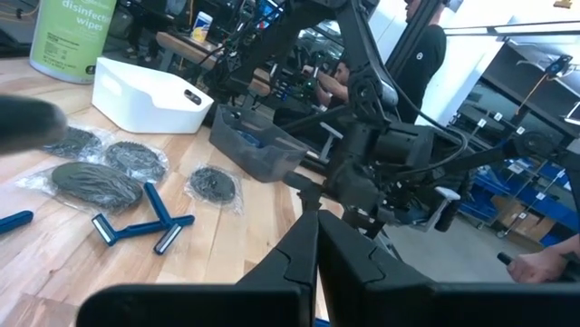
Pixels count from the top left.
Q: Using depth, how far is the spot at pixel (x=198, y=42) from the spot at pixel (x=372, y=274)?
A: 2.31 m
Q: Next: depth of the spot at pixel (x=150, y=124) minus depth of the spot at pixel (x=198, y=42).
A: -1.54 m
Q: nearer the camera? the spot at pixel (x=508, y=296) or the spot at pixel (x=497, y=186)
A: the spot at pixel (x=508, y=296)
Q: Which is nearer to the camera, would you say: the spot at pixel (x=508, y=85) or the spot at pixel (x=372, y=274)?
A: the spot at pixel (x=372, y=274)
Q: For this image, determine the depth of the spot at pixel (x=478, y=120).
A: 3.81 m
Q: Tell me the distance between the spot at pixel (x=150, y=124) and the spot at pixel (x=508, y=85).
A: 4.48 m
